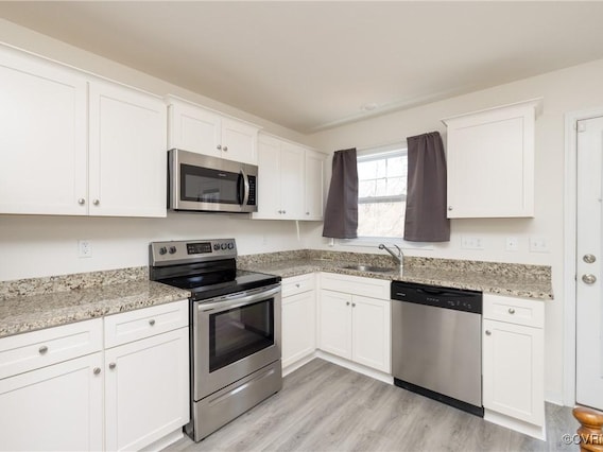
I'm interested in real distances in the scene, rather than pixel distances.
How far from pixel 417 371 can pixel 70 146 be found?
2827 millimetres

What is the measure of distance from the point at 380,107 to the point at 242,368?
8.73 feet

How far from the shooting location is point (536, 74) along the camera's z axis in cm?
242

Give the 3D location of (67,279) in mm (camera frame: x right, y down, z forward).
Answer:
(-1484, 340, 1815)

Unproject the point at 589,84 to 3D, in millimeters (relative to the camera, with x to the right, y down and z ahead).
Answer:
(2083, -1027, 2253)

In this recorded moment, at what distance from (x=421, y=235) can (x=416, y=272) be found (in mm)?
368

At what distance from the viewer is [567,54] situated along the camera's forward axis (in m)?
2.14

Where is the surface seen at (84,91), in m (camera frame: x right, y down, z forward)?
(-1.25, -0.77, 1.65)

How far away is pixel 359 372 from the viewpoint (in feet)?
9.04

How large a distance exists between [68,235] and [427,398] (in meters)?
2.84

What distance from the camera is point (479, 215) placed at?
2.39m

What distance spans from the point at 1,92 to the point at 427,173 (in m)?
2.99

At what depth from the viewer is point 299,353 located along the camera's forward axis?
9.00 feet

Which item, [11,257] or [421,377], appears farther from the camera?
[421,377]

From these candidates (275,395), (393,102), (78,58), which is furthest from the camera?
(393,102)

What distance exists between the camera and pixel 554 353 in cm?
235

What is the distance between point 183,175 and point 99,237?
0.71 metres

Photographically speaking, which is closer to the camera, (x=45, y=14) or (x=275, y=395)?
(x=45, y=14)

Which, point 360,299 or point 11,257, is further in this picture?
point 360,299

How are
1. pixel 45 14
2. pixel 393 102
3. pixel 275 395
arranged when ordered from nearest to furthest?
1. pixel 45 14
2. pixel 275 395
3. pixel 393 102

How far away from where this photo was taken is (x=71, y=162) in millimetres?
1616

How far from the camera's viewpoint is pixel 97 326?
1.45 metres

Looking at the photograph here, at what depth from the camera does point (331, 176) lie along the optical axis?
355 cm
